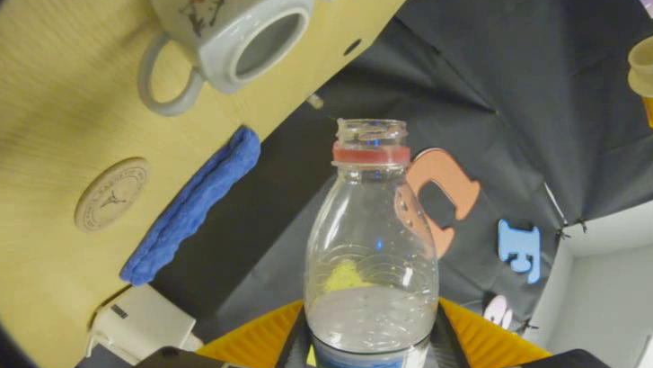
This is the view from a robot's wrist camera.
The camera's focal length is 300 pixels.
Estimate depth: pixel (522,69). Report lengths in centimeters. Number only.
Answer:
82.1
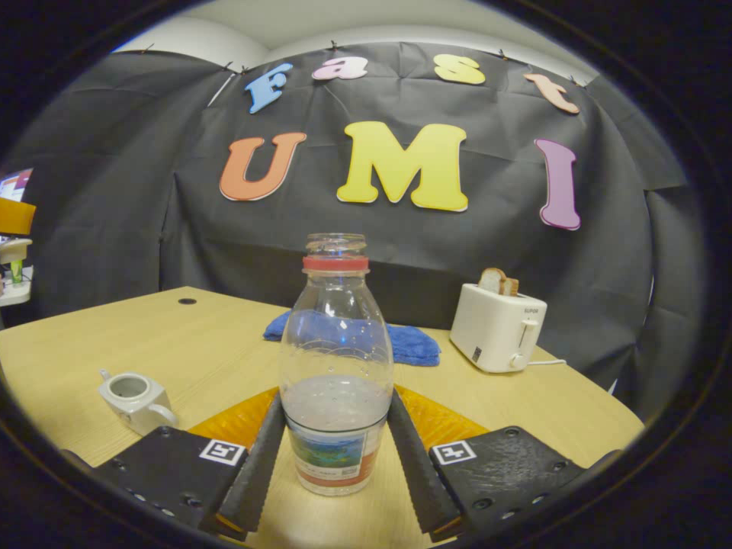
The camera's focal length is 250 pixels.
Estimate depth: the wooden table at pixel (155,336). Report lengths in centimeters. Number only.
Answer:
31.5
